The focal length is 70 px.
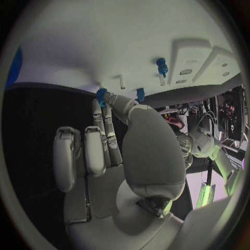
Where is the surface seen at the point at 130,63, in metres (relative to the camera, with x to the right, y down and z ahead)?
(0.010, -0.068, 0.084)

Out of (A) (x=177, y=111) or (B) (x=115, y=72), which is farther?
(A) (x=177, y=111)

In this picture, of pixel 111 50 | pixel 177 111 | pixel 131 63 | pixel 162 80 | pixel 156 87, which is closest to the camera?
pixel 111 50

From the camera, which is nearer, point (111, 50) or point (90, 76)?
point (111, 50)

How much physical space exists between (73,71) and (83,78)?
2.4 centimetres

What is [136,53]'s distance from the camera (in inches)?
2.67

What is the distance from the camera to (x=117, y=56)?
69 millimetres

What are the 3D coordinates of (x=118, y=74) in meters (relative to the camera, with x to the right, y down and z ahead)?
(-0.007, -0.066, 0.104)

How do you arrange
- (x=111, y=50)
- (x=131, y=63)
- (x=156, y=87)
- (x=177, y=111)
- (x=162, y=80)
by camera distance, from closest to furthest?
1. (x=111, y=50)
2. (x=131, y=63)
3. (x=162, y=80)
4. (x=156, y=87)
5. (x=177, y=111)

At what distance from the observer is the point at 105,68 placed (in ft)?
0.286

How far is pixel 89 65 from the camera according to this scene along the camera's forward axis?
0.073 m

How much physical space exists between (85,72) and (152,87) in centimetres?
15.7

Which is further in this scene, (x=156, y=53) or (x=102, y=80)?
(x=102, y=80)

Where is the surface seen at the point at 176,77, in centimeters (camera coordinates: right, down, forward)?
(10.5, -7.4, 10.2)

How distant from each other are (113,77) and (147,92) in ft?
0.431

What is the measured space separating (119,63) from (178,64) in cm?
8.6

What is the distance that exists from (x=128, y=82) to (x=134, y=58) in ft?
0.200

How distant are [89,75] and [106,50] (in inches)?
1.88

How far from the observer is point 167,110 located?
4.378 feet

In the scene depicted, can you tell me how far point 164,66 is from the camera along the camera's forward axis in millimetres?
74

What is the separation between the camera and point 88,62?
0.223 feet

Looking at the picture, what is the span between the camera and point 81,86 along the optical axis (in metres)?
0.111

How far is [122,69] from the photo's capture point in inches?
3.73
